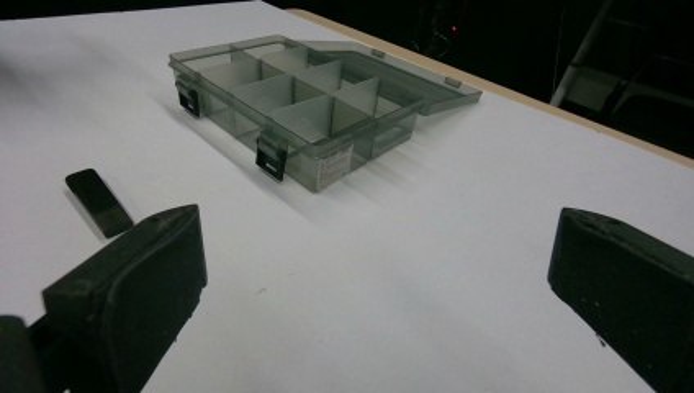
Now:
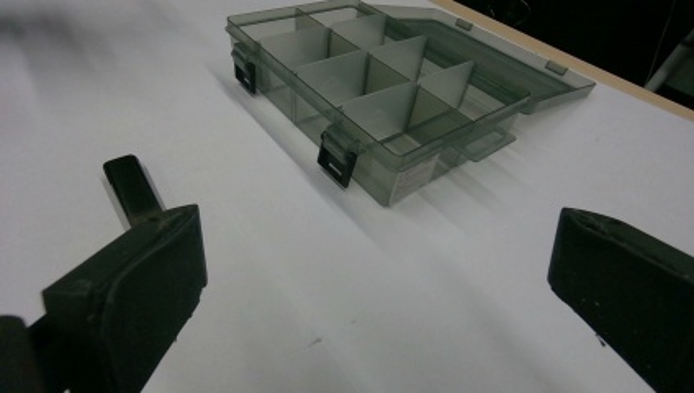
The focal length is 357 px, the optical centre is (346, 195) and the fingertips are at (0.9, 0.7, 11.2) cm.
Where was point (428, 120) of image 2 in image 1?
[348, 126]
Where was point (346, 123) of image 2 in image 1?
[275, 128]
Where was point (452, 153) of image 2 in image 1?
[365, 146]
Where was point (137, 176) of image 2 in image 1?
[99, 185]
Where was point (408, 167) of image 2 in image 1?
[327, 156]
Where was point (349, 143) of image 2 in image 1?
[279, 142]
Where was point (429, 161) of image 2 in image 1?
[345, 152]
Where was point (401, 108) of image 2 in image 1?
[323, 116]
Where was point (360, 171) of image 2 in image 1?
[293, 168]
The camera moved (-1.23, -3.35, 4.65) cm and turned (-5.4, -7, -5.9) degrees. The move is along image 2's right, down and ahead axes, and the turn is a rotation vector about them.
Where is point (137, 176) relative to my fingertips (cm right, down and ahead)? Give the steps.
Same point in image 1: (99, 185)
Lens distortion: small
Corrected for the turn = (99, 185) rotated by (5.4, 7, 5.9) degrees = (160, 131)
Disparity in y = 131 − 176 = -45 px
Pixels from centre = 131 − 195 = -64 px
Depth = (focal length × move down − pixels from centre × move ahead) / disparity = (357 × (-3.35) − (-64) × 4.65) / (-45) = (-1195.95 − (-297.6)) / (-45) = -898.35 / (-45) = 20.0 cm
Right of the camera = (x − centre x) × depth / focal length = (137 − 346) × 20.0 / 357 = -11.7 cm
Down from the camera = (y − centre y) × depth / focal length = (176 − 195) × 20.0 / 357 = -1.1 cm
Offset = (right, down, depth) − fingertips = (-11.7, -1.1, 20.0) − (0.9, 0.7, 11.2) = (-12.6, -1.8, 8.8) cm
Is that point where the fingertips would close? no
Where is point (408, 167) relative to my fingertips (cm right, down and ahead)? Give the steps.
Same point in image 1: (327, 156)
Lens distortion: small
Corrected for the turn = (327, 156) rotated by (5.4, 7, 5.9) degrees = (377, 122)
Disparity in y = 122 − 167 = -45 px
Pixels from centre = 122 − 195 = -73 px
Depth = (focal length × move down − pixels from centre × move ahead) / disparity = (357 × (-3.35) − (-73) × 4.65) / (-45) = (-1195.95 − (-339.45)) / (-45) = -856.5 / (-45) = 19.0 cm
Right of the camera = (x − centre x) × depth / focal length = (408 − 346) × 19.0 / 357 = 3.3 cm
Down from the camera = (y − centre y) × depth / focal length = (167 − 195) × 19.0 / 357 = -1.5 cm
Offset = (right, down, depth) − fingertips = (3.3, -1.5, 19.0) − (0.9, 0.7, 11.2) = (2.4, -2.2, 7.8) cm
Is that point where the fingertips would close? no
